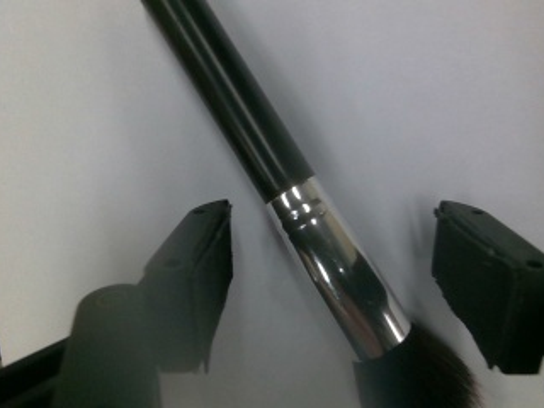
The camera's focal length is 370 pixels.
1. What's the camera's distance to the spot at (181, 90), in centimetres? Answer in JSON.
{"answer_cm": 12.2}
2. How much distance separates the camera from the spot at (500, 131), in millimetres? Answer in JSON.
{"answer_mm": 106}
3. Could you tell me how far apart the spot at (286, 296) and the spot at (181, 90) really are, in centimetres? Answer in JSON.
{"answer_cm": 7.6}
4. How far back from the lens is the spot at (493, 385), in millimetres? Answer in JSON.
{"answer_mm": 113}
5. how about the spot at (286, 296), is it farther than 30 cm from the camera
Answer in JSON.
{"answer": false}
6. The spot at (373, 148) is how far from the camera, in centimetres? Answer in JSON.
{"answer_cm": 11.3}
